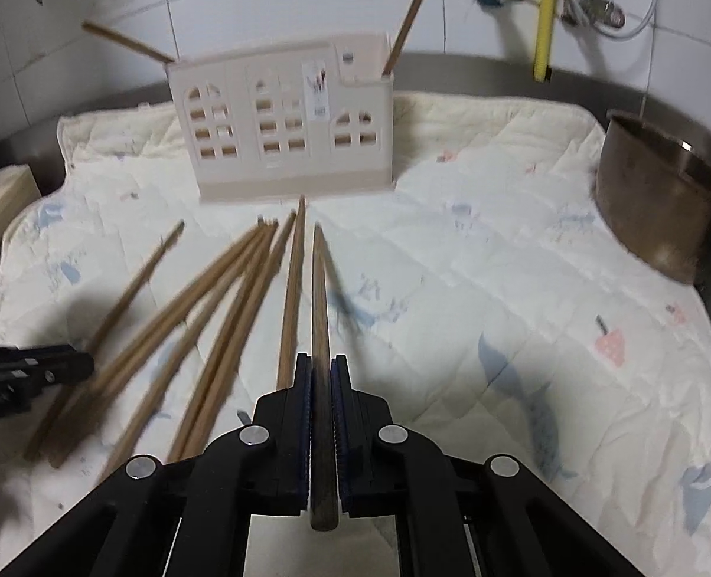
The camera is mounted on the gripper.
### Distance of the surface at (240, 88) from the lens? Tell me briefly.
The camera sees the surface at (240, 88) at a depth of 25.1 cm.

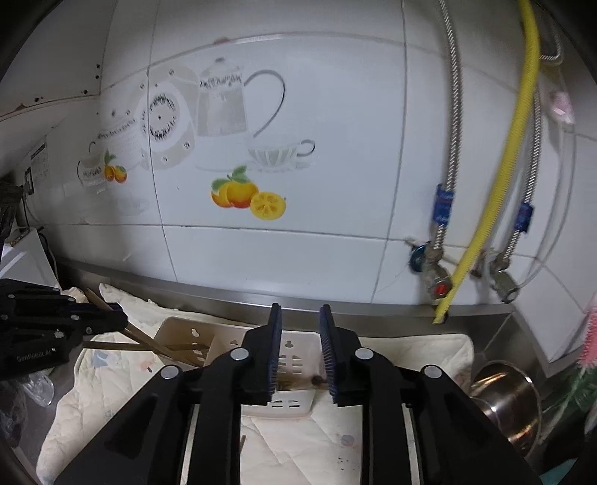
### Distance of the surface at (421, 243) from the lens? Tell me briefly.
The camera sees the surface at (421, 243) at a depth of 27.6 cm.

